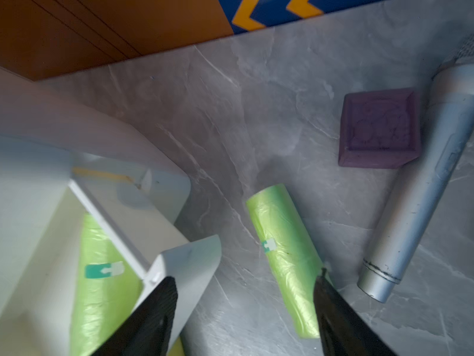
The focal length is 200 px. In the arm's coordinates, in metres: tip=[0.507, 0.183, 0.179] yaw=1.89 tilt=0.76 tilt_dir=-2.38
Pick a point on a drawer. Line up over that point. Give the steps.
Drawer: pixel (193, 282)
Going straight down, the gripper lands at: (287, 254)
Error right in the image ≈ -0.063 m
Error up in the image ≈ -0.014 m
Image right, in the arm's axes = (cos(yaw), sin(yaw)) = (cos(1.89), sin(1.89)) = (-0.314, 0.949)
Image up, in the arm's axes = (-sin(yaw), cos(yaw)) = (-0.949, -0.314)
Move = error right × image right + error up × image up = -0.063 × (-0.314, 0.949) + (-0.014) × (-0.949, -0.314) = (0.033, -0.055) m
New position = tip + move = (0.507, 0.183) + (0.033, -0.055) = (0.540, 0.128) m
Distance to move = √(0.033² + (-0.055)²) = 0.064 m
Lined up to begin with (within 0.02 m)? 0.064 ≥ 0.02, so no
